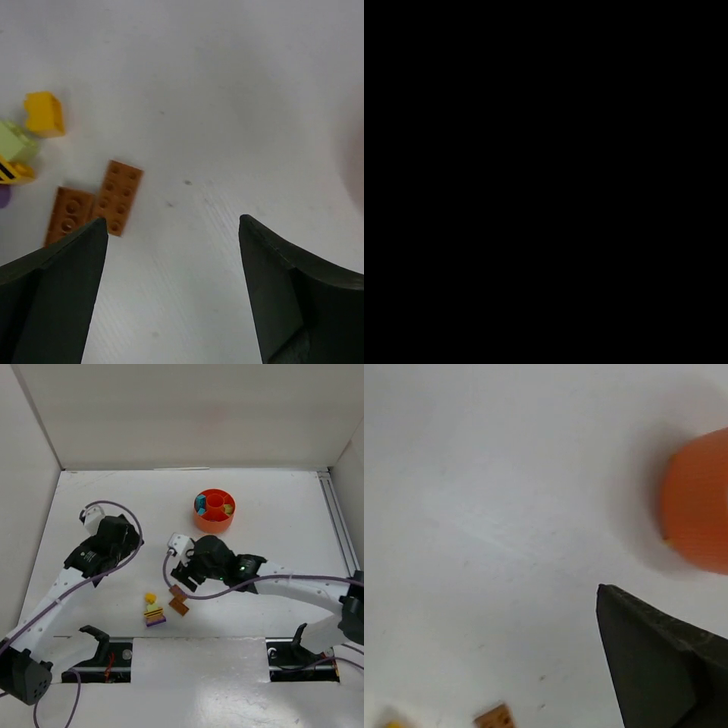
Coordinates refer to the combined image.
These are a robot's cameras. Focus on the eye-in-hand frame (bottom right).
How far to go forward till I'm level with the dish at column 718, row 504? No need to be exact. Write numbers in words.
One hundred fifty-seven millimetres
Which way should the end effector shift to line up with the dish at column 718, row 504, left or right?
Right
